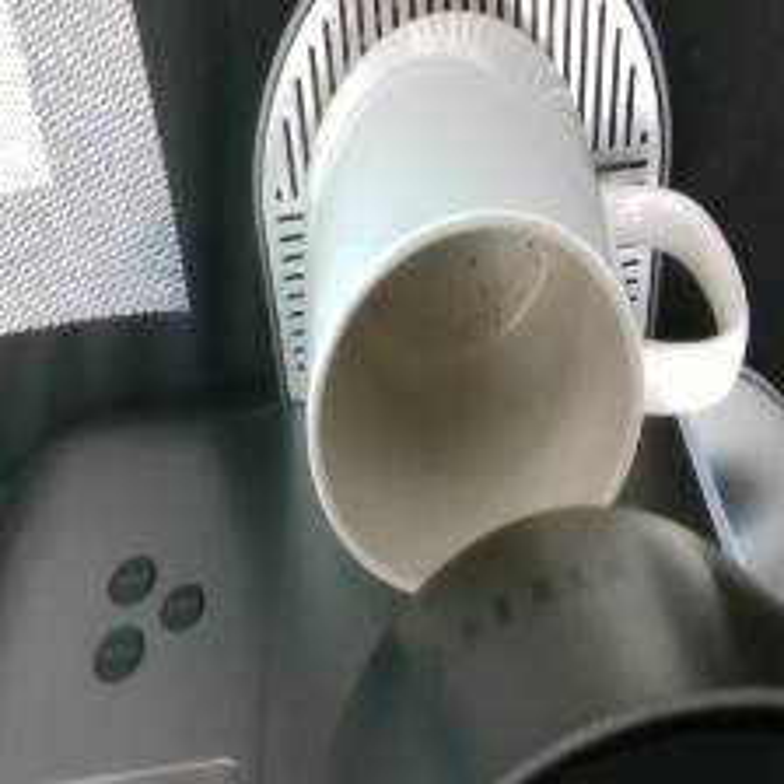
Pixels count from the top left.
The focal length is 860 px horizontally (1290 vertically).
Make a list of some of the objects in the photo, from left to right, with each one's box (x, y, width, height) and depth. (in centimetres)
1. white woven cloth: [0, 0, 189, 332]; 33.6 cm
2. white mug: [304, 14, 445, 578]; 32.3 cm

